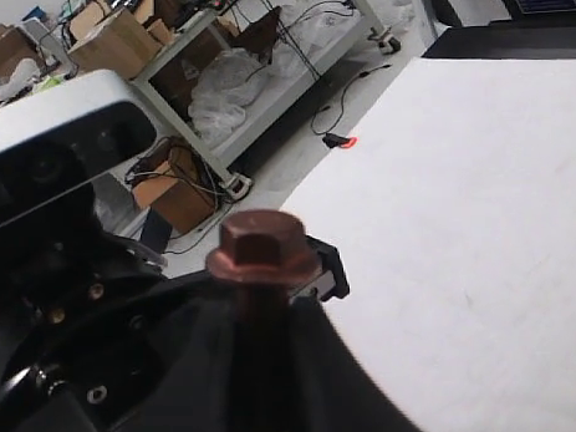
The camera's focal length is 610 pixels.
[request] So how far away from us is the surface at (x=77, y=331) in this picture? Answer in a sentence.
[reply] It's roughly 0.19 m from the lens.
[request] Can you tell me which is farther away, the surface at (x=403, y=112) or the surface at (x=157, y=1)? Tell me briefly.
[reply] The surface at (x=157, y=1), by depth.
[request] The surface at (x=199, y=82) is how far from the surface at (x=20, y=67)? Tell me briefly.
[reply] Looks like 0.88 m.
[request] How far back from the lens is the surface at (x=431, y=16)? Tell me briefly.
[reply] About 1.48 m from the camera.
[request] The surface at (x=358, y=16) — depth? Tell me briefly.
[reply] 2.36 m.
